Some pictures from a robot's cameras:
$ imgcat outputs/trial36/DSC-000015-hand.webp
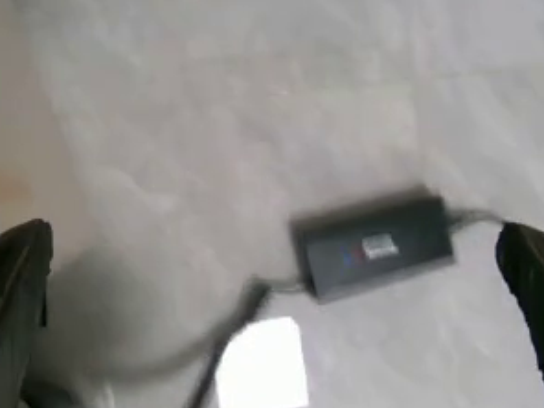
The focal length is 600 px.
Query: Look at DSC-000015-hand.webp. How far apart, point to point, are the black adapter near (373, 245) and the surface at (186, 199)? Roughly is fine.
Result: Around 25 cm
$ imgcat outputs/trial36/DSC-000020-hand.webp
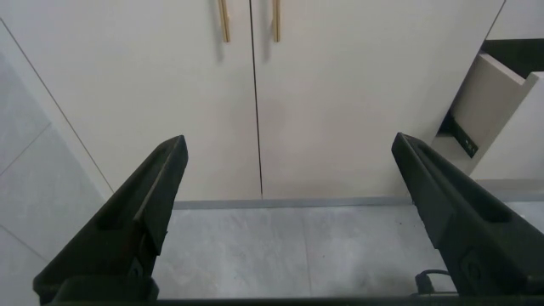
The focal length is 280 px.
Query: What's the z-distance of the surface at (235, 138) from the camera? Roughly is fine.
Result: Around 60 cm
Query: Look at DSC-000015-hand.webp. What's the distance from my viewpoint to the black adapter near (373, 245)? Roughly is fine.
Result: Around 78 cm
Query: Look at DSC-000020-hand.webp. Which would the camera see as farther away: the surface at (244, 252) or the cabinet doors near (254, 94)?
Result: The surface at (244, 252)
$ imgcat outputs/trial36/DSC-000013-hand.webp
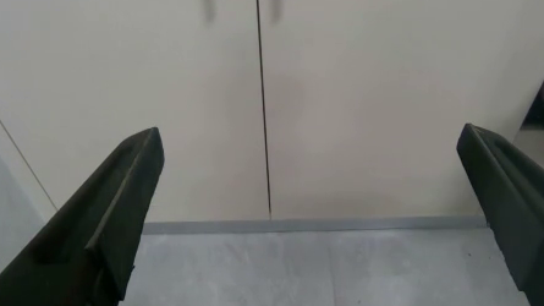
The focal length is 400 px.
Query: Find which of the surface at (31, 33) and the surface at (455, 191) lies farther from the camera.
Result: The surface at (455, 191)
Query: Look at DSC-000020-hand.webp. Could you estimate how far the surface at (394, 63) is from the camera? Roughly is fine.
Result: Around 49 cm
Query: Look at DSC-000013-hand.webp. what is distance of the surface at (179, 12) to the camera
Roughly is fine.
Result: Around 47 cm
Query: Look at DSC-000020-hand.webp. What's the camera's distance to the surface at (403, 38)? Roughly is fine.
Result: Around 46 cm
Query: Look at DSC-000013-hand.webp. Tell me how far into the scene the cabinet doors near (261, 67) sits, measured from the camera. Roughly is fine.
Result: Around 53 cm
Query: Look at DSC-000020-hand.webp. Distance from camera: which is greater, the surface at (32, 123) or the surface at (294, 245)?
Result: The surface at (294, 245)
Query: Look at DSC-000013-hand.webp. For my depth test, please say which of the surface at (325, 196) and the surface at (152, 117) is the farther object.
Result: The surface at (325, 196)
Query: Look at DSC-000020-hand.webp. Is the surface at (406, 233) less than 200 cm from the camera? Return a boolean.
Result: True
